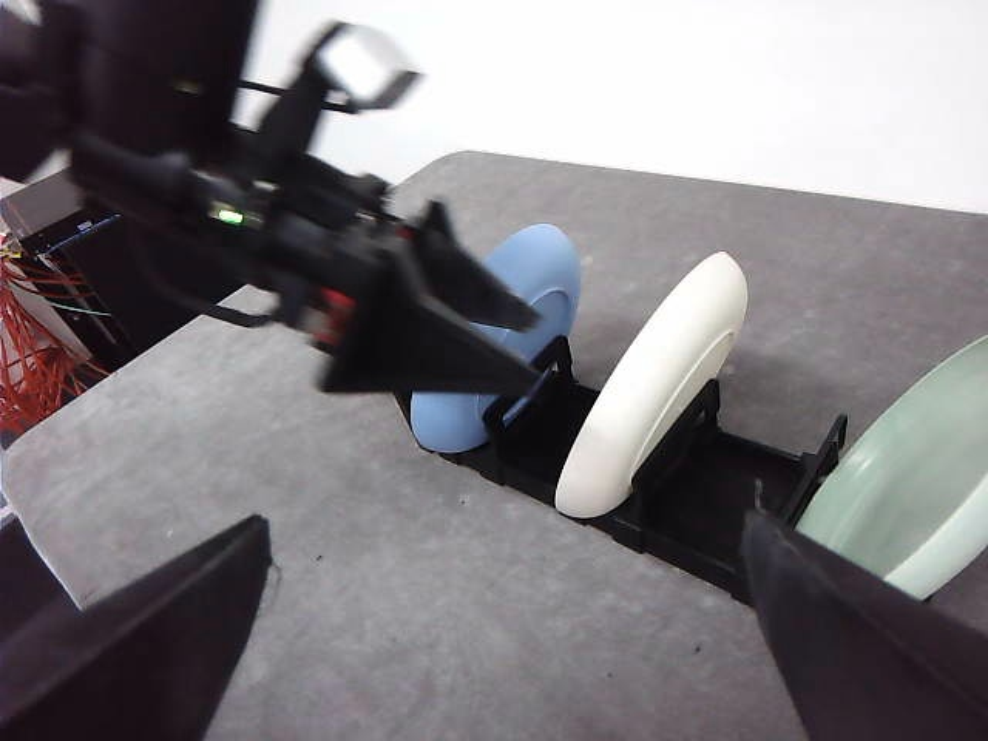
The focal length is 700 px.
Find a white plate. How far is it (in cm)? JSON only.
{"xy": [684, 343], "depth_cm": 38.3}
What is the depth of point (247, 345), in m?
0.848
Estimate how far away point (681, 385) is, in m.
0.401
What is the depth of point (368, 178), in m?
0.343
